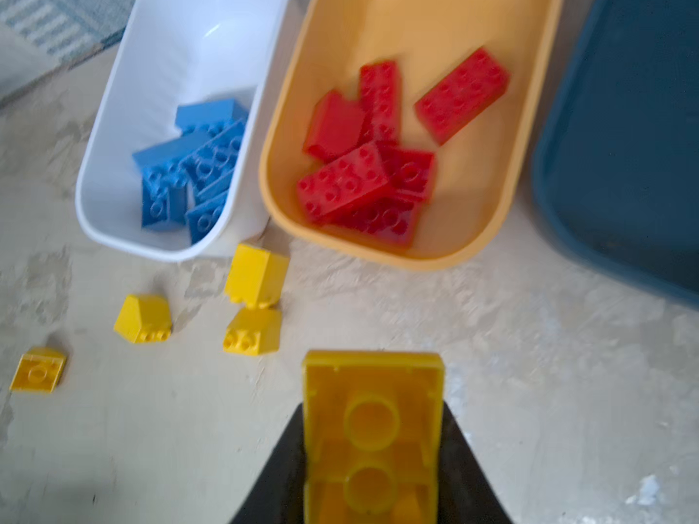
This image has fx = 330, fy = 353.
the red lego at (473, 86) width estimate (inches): 1.4
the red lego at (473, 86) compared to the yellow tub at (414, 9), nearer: red lego
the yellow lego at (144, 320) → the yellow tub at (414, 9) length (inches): 13.4
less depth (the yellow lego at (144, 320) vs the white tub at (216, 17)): yellow lego
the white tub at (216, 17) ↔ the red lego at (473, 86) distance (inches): 10.7
